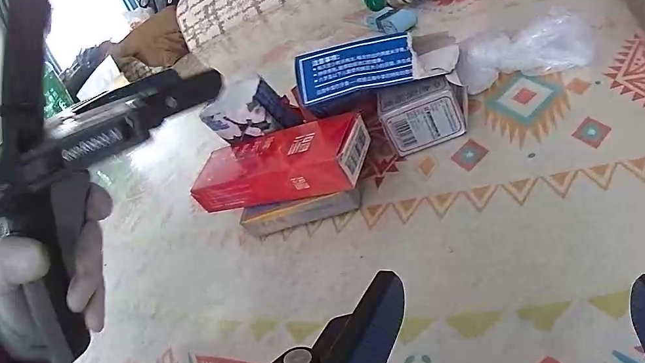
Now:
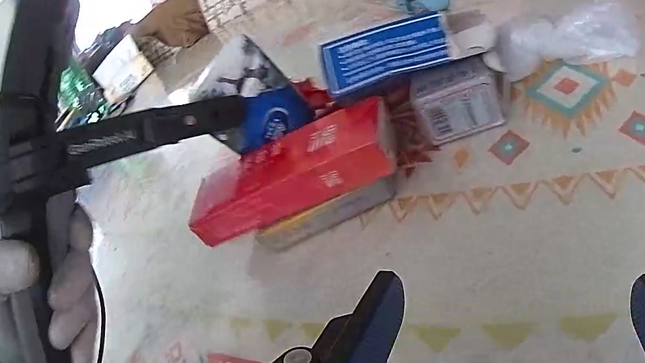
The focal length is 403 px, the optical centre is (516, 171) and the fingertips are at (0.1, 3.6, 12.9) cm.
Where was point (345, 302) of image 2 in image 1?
[328, 302]
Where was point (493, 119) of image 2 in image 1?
[455, 130]
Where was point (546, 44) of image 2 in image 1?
[504, 58]
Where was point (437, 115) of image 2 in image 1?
[402, 128]
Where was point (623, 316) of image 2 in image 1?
[576, 304]
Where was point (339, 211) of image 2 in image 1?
[313, 216]
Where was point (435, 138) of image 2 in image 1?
[401, 150]
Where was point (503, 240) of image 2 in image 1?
[465, 239]
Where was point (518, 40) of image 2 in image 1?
[478, 55]
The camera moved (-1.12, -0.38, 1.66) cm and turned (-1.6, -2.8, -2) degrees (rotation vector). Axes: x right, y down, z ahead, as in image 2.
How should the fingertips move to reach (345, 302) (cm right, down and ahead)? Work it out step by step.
Match in image 1: (328, 302)
Lens distortion: too large to triangulate
Depth ≈ 17.5 cm
Right of the camera ≈ -8.2 cm
Down from the camera ≈ 6.3 cm
Offset = (right, down, depth) − fingertips = (-8.2, 6.3, 17.5) − (0.1, 3.6, 12.9) = (-8.3, 2.7, 4.6) cm
Would the fingertips close on that exact spot? no
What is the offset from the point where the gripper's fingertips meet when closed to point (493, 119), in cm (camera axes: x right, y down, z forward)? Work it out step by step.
Match in image 1: (455, 130)
Lens distortion: small
With the camera's turn undone = (455, 130) rotated by (1.6, 2.8, 2) degrees = (476, 117)
Parallax in x = 476 − 493 = -17 px
Pixels from centre = 476 − 516 = -40 px
Depth = (focal length × move right − pixels from centre × move ahead) ÷ parallax = (403 × (-1.12) − (-40) × 1.66) ÷ (-17) = (-451.36 − (-66.4)) ÷ (-17) = -384.96 ÷ (-17) = 22.6 cm
Right of the camera = (x − centre x) × depth ÷ focal length = (493 − 516) × 22.6 ÷ 403 = -1.3 cm
Down from the camera = (y − centre y) × depth ÷ focal length = (119 − 171) × 22.6 ÷ 403 = -2.9 cm
Offset = (right, down, depth) − fingertips = (-1.3, -2.9, 22.6) − (0.1, 3.6, 12.9) = (-1.4, -6.5, 9.7) cm
Would the fingertips close on that exact spot? no
